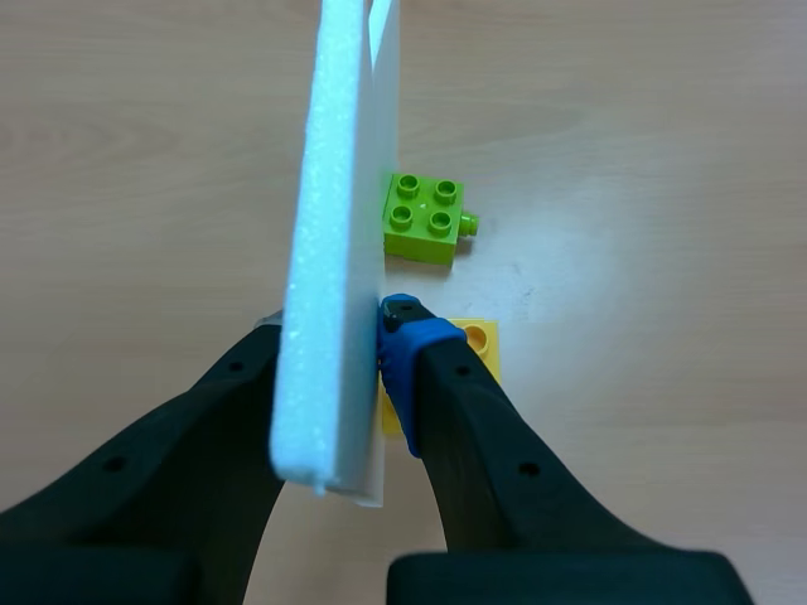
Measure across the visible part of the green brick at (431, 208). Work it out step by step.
Actual size ≈ 3.7 cm
Opposite edges: (424, 263), (436, 179)
Size in pixels = √((436 − 424)² + (263 − 179)²) = 85 px
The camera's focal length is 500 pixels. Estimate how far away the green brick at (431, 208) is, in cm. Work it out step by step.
Depth = focal length × actual size ÷ size in pixels = 500 × 3.7 ÷ 85 = 21.8 cm
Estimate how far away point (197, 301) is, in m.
0.221
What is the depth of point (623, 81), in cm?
28.0
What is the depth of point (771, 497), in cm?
18.7
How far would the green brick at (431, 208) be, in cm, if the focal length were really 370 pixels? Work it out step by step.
Depth = focal length × actual size ÷ size in pixels = 370 × 3.7 ÷ 85 = 16.1 cm
